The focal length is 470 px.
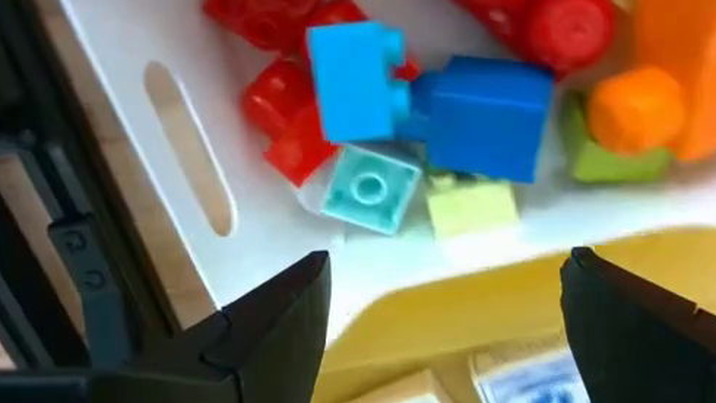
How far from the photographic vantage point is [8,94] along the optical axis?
167mm

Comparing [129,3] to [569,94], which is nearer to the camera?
[129,3]

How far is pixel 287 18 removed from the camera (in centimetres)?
16.4

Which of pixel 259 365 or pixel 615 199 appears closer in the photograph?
pixel 259 365

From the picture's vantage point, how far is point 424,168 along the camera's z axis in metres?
0.184

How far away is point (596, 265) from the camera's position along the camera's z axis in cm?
9.0

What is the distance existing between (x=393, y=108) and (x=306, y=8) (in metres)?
0.057

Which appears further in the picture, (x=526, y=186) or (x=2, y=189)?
(x=2, y=189)

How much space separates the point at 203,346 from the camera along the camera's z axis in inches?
2.60

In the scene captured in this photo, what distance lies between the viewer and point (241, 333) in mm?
70

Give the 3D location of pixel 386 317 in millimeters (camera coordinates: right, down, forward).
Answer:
(14, 57, 234)

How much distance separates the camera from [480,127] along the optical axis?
153 mm

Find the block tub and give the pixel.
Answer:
(192, 189)

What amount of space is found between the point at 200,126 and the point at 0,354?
0.663 ft

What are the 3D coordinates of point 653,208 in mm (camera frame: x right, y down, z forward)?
(105, 2, 158)

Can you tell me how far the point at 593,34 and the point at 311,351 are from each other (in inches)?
4.93

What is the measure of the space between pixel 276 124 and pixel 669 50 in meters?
0.130

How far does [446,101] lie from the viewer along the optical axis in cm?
15.4
